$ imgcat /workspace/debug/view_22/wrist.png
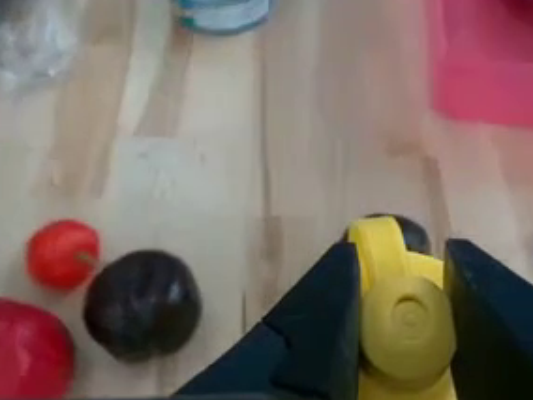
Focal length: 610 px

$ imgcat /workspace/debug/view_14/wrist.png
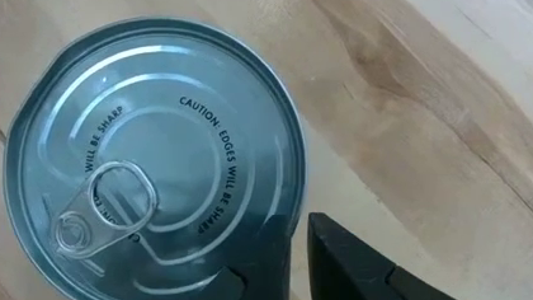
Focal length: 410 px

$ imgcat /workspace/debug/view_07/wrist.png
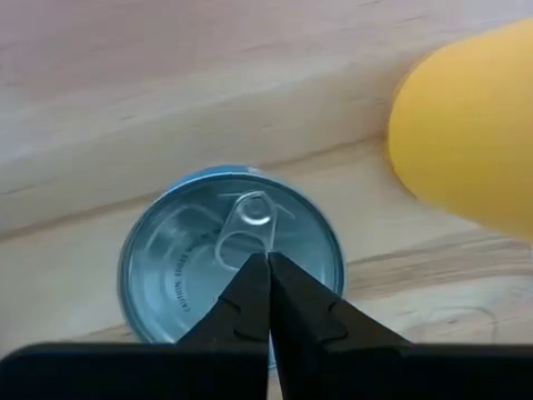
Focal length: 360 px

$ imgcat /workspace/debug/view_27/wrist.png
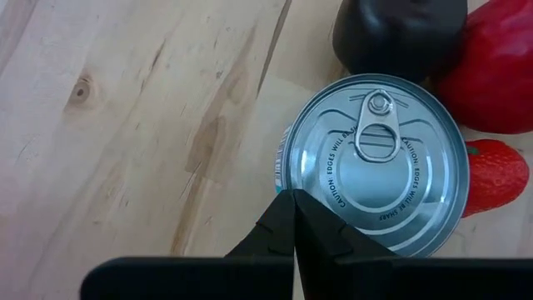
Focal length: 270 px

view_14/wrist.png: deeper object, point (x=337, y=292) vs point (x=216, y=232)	point (x=216, y=232)
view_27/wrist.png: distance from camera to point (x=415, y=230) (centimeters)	11.3
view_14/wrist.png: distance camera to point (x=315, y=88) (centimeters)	14.9
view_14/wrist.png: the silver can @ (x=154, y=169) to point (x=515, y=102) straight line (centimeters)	12.7
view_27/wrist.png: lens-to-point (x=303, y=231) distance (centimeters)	8.2
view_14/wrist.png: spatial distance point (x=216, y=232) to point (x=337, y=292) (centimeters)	5.7
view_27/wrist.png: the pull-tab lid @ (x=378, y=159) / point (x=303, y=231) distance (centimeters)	5.3
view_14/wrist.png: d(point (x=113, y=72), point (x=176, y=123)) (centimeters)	2.5
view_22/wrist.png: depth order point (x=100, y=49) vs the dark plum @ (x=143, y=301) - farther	point (x=100, y=49)
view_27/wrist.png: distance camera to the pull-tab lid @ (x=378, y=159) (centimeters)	11.5
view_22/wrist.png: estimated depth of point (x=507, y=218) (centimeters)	38.8
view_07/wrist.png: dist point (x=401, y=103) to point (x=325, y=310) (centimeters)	11.1
